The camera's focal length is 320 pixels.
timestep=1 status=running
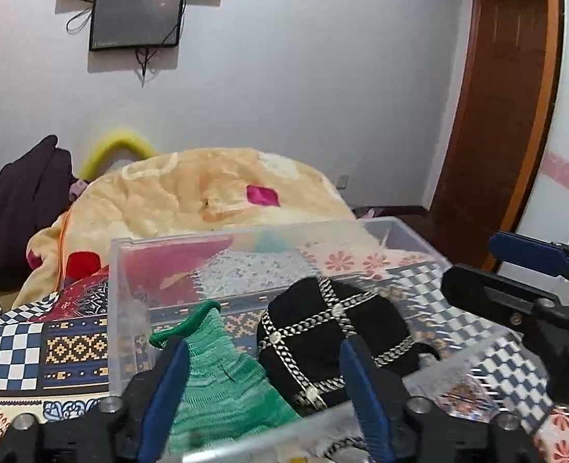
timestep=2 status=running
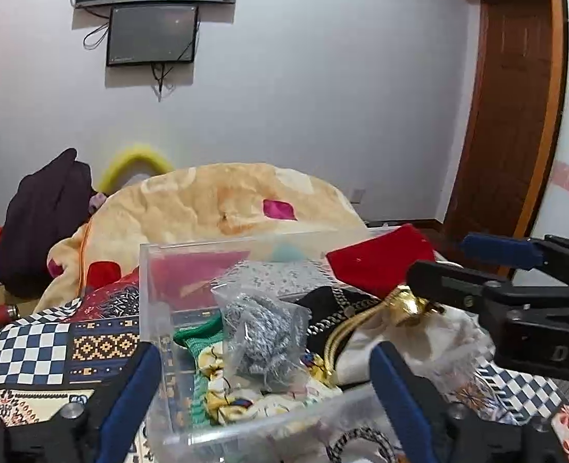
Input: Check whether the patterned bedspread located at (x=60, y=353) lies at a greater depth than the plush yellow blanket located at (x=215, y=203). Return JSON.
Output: {"value": false}
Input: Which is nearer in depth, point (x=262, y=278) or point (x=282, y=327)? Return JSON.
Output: {"value": "point (x=282, y=327)"}
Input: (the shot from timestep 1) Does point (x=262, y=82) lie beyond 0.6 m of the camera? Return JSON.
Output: {"value": true}
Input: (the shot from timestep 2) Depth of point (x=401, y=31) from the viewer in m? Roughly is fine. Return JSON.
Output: {"value_m": 1.59}
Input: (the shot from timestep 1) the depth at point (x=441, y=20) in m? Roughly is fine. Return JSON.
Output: {"value_m": 1.67}
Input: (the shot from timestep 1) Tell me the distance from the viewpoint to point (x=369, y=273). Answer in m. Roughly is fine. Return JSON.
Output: {"value_m": 0.33}
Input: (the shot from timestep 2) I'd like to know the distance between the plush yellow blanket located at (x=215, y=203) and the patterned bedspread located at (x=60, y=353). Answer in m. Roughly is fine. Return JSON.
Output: {"value_m": 0.59}
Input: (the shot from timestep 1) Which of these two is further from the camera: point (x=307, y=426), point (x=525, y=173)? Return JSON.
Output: {"value": "point (x=525, y=173)"}
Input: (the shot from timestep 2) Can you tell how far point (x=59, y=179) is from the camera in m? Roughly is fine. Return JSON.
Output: {"value_m": 0.70}
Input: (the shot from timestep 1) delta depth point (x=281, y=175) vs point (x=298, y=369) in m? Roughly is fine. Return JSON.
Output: {"value_m": 0.66}
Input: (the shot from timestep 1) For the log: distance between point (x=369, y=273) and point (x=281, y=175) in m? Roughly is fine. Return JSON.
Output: {"value_m": 0.56}
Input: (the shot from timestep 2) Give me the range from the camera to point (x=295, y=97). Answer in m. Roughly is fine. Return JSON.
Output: {"value_m": 1.57}
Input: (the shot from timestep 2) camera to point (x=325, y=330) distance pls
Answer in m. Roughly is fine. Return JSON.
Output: {"value_m": 0.23}
